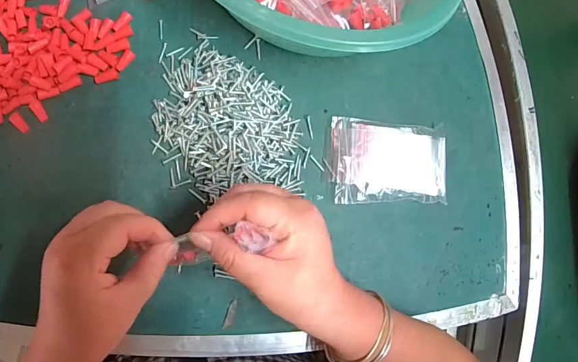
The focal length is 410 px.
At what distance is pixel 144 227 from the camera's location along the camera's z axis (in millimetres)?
239

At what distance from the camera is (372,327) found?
0.294 m

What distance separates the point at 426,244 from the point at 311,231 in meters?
0.177

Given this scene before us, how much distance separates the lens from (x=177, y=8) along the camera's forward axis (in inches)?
14.47

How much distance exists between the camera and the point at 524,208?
405mm

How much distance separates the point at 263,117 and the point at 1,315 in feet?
1.009

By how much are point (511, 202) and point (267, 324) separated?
284mm

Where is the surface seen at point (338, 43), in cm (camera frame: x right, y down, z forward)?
(4.1, -9.8, 29.4)

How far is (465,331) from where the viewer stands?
0.509 m

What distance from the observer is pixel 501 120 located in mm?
415

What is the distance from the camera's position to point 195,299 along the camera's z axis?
0.342 m

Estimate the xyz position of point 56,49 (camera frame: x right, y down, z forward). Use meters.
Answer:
(-0.211, -0.124, 0.326)

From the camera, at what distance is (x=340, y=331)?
28.2 cm

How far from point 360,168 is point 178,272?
18.1cm

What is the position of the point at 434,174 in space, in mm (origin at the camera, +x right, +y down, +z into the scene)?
(142, -4, 379)

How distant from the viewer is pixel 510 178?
1.334 feet
